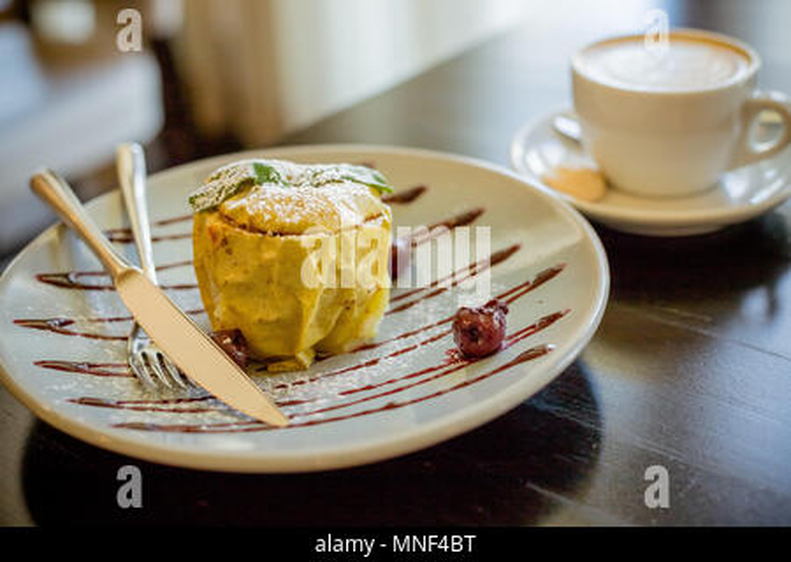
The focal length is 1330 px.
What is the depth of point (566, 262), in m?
0.568
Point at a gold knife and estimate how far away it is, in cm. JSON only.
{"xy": [160, 313], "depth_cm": 54.4}
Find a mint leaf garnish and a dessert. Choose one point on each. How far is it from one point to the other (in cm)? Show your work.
Mint leaf garnish: pixel (280, 178), depth ≈ 56.6 cm
Dessert: pixel (292, 257), depth ≈ 53.3 cm
Gap in the image plane ≈ 3.5 cm
Depth gap = 56.6 - 53.3 = 3.3 cm
Straight-line distance = √(gap in the image plane² + depth gap²) = √(3.5² + 3.3²) = 4.8 cm
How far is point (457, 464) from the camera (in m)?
0.494
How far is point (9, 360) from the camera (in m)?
0.511
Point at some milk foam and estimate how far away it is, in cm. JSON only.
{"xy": [661, 64], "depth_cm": 68.5}
